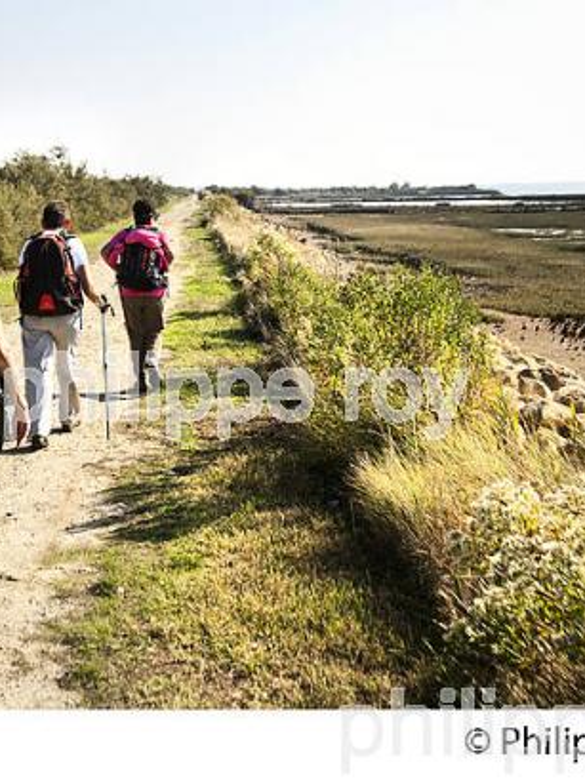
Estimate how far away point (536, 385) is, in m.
9.54
